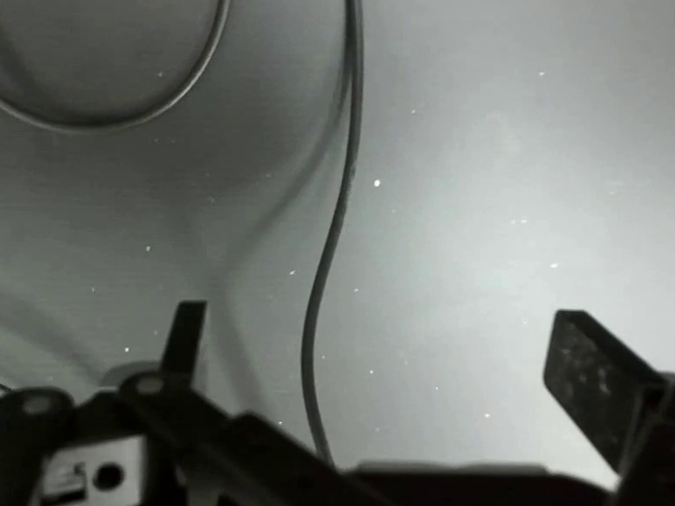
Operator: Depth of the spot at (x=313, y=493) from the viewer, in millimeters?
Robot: 82mm.
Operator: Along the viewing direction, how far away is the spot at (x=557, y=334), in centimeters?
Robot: 16.6cm.
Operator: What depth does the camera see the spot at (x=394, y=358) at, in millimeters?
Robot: 338mm.
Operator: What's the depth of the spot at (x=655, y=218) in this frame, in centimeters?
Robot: 32.8cm.
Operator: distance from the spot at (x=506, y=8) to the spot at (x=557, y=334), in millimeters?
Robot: 178mm.
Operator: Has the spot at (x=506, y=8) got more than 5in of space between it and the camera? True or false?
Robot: True.
